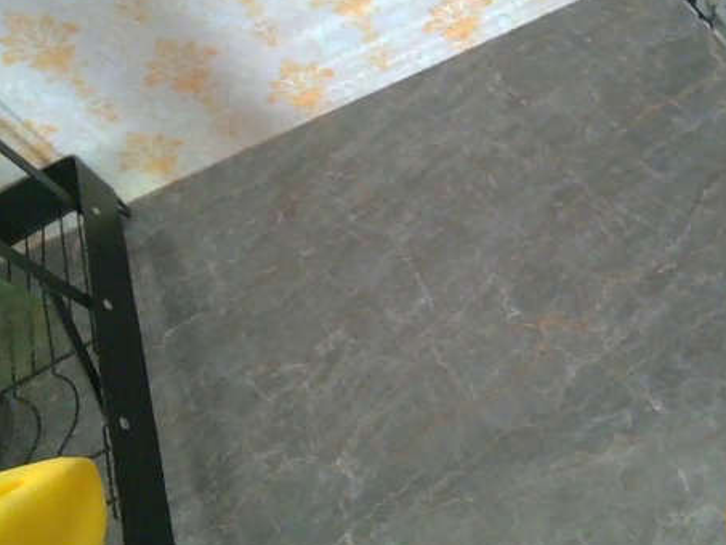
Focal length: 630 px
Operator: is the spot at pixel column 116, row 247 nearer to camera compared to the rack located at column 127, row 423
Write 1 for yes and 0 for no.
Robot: 0
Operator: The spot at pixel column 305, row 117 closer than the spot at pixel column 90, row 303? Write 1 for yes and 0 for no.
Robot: 0
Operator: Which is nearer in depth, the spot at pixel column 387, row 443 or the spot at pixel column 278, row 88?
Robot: the spot at pixel column 387, row 443
